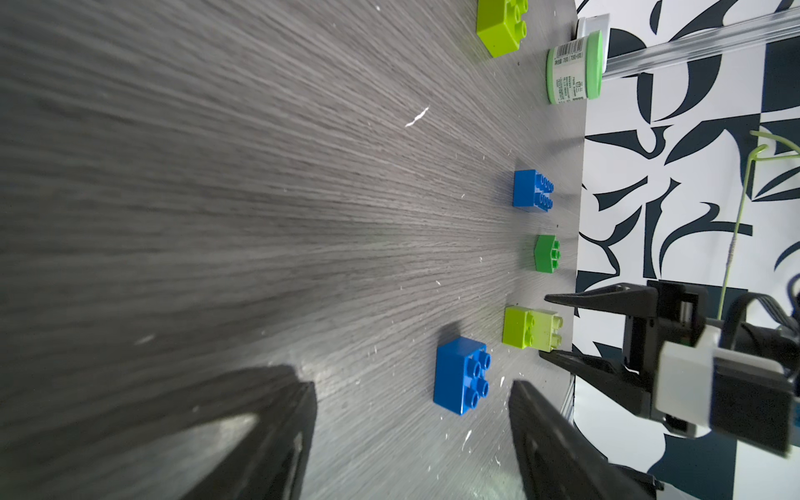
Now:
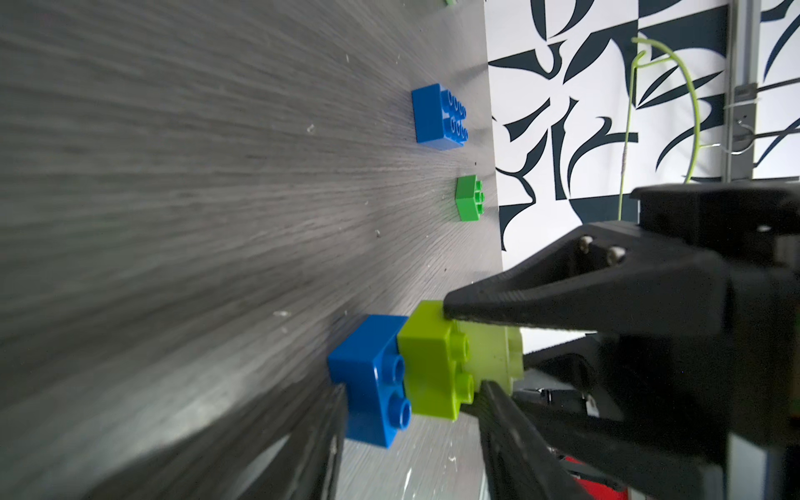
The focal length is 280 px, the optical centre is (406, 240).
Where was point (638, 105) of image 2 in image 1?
[754, 197]
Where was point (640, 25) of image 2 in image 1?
[763, 119]
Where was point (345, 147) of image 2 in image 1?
[474, 205]
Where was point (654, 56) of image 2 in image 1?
[778, 151]
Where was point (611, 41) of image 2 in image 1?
[726, 131]
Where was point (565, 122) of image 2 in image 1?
[662, 202]
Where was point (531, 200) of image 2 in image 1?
[615, 272]
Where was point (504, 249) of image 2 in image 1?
[577, 314]
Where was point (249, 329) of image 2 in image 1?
[428, 280]
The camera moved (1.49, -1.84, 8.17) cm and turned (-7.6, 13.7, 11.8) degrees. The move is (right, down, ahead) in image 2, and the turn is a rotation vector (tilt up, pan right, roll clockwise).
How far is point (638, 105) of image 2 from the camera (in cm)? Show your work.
Match in image 1: (754, 197)
Lens distortion: small, but non-square pixels can throw off triangulation
Depth by eye ≈ 58.8 cm
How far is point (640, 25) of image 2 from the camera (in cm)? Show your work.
Match in image 1: (763, 119)
Lens distortion: small, but non-square pixels can throw off triangulation
Depth by eye ≈ 56.4 cm
